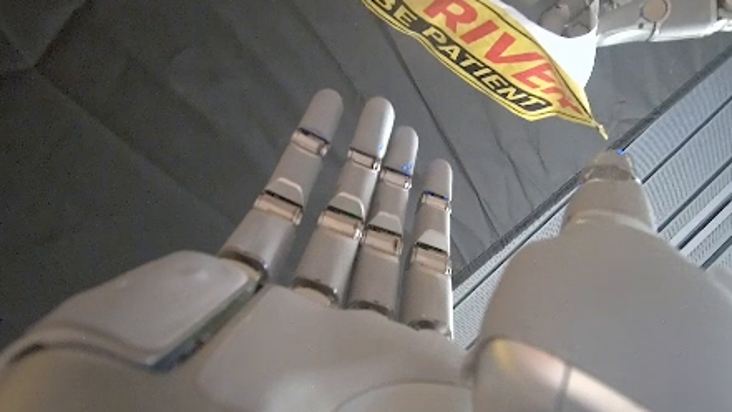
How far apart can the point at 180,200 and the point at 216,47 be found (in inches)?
8.37

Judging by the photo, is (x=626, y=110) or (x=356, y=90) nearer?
(x=356, y=90)

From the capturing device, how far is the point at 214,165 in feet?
1.91

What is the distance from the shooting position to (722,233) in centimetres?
114.2

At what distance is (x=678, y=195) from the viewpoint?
1.30m

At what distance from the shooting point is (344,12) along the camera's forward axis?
549 millimetres

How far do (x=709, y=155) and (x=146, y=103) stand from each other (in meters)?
1.78

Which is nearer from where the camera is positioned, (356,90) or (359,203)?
(359,203)

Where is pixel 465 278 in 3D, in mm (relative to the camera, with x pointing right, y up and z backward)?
(240, -160, -852)

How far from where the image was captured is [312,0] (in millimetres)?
531

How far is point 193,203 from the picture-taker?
594mm

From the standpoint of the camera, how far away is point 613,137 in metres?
0.80

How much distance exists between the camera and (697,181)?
127.9 centimetres

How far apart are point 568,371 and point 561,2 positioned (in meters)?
0.25

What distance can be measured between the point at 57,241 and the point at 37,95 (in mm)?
186

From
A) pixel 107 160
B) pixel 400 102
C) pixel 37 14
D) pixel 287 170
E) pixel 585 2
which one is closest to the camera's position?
pixel 287 170

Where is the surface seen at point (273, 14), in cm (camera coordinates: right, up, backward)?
(-12.2, 23.7, -52.4)

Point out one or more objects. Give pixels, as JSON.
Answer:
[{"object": "printed yellow sticker", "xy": [463, 29]}]
